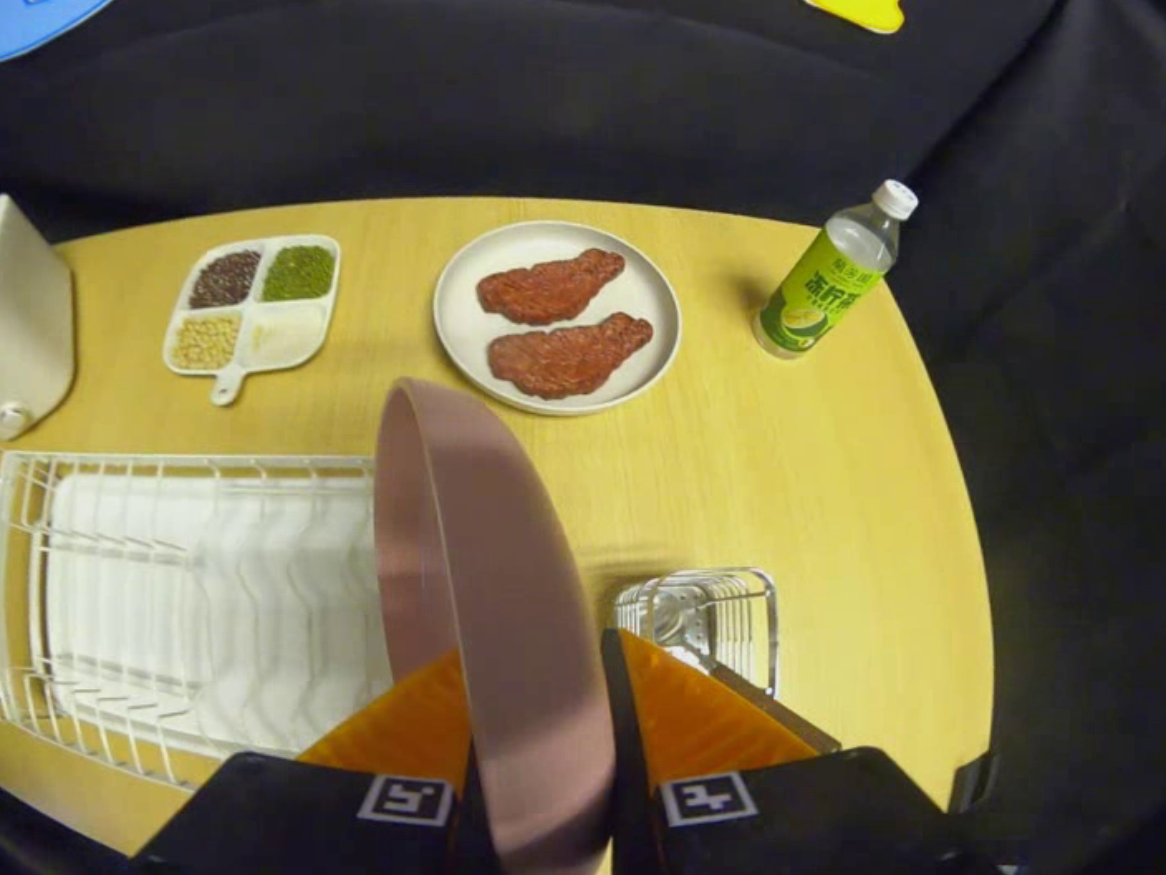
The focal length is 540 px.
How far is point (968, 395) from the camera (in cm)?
74.1
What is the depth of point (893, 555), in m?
0.39
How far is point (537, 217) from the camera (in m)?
0.51
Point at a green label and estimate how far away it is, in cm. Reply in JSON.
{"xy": [820, 289], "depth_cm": 37.9}
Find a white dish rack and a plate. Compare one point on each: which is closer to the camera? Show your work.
White dish rack: at (179, 565), depth ≈ 30.4 cm
Plate: at (525, 242), depth ≈ 46.8 cm
Compare the depths: 30.4 < 46.8
Closer to the camera: white dish rack
